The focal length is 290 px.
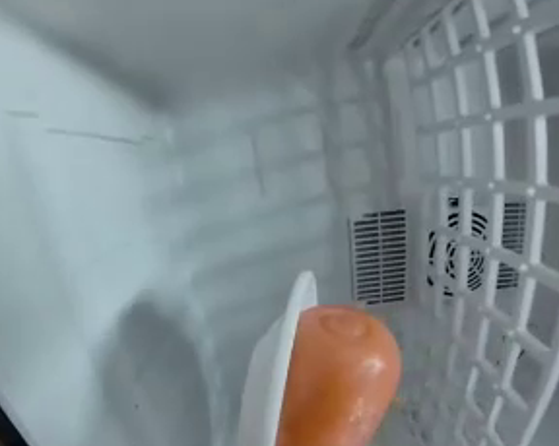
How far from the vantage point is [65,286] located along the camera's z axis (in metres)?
0.098

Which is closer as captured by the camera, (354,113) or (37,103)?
(37,103)

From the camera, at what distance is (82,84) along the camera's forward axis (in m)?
0.139

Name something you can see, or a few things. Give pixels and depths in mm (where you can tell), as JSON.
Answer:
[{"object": "wire rack", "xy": [499, 194]}, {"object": "orange food", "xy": [332, 388], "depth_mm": 87}, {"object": "plate", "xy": [276, 377]}]

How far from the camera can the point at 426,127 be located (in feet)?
0.741

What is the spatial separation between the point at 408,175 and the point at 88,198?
229 mm

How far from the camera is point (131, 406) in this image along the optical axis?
0.369ft

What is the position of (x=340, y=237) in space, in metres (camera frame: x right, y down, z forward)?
(0.052, 0.011, 0.254)

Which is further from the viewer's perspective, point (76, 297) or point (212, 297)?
point (212, 297)

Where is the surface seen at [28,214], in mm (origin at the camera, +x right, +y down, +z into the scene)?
(-89, -9, 87)

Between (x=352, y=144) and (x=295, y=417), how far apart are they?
0.208 metres

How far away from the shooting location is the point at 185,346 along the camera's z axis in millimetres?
197

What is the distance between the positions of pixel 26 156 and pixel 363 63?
0.225 metres

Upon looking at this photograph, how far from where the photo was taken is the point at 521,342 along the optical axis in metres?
0.116

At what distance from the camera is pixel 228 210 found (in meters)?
0.249

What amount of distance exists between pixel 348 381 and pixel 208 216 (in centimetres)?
19.1

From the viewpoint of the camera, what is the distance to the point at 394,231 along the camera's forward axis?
25.4 cm

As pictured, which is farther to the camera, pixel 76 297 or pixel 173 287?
pixel 173 287
